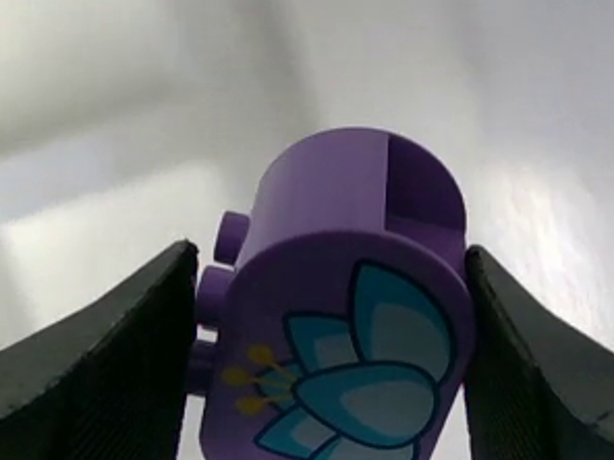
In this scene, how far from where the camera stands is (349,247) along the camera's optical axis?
117mm

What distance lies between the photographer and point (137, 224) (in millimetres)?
354

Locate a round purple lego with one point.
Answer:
(332, 345)

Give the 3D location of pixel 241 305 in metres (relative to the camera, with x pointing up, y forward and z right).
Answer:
(-0.011, 0.125, -0.010)

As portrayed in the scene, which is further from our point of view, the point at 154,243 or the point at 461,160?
the point at 154,243

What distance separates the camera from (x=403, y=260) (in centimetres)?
11.7

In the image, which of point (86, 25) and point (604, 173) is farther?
point (86, 25)

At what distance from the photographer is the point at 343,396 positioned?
0.13 meters

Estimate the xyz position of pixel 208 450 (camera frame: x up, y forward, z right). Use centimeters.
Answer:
(-3.8, 14.3, -1.7)

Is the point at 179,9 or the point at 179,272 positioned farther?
the point at 179,9

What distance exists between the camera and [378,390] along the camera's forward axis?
13.1 centimetres

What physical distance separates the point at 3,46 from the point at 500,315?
11.96 inches

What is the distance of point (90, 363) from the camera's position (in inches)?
3.66

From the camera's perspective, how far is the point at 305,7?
30.1cm

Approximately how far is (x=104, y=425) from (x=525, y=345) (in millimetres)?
49

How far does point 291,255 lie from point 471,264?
1.26 inches

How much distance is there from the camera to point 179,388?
4.94 inches
